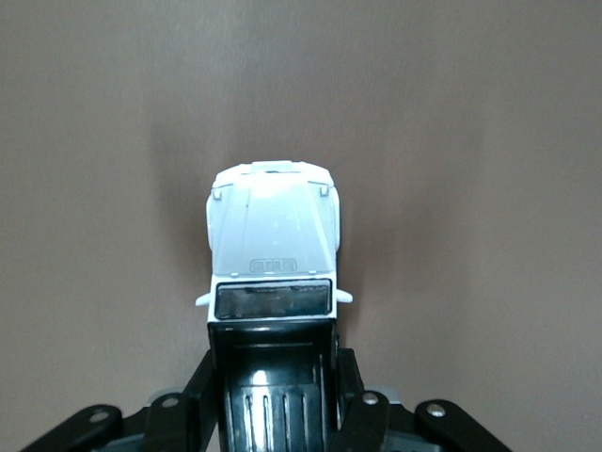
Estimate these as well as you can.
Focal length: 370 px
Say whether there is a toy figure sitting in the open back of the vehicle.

No, it's empty.

Give the depth of the white jeep toy located at (274, 236) relative to the camera. Report lengths in metres.

0.131 m

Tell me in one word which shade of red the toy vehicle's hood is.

White

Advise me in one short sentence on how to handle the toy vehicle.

Grip it gently by the sides of its body and avoid catching the small side mirrors.

